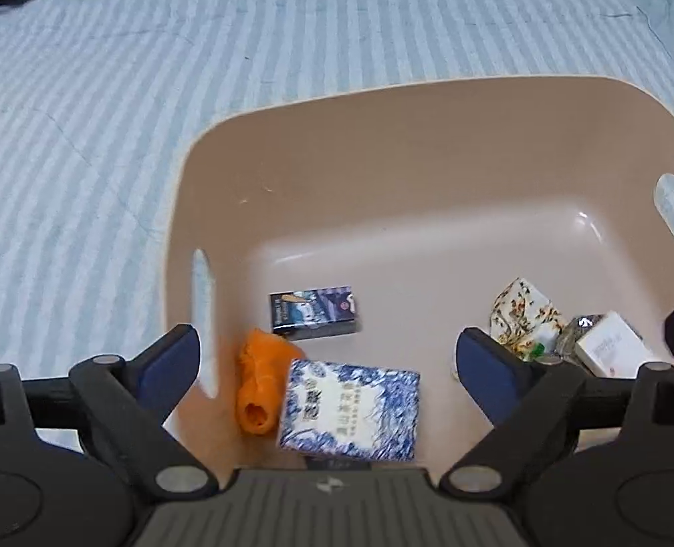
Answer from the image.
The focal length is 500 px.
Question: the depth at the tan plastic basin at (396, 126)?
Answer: Depth: 0.28 m.

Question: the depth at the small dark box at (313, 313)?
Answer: Depth: 0.29 m.

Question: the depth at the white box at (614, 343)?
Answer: Depth: 0.24 m.

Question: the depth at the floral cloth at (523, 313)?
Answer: Depth: 0.29 m.

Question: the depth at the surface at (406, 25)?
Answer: Depth: 0.51 m.

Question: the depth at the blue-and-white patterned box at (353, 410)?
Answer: Depth: 0.23 m.

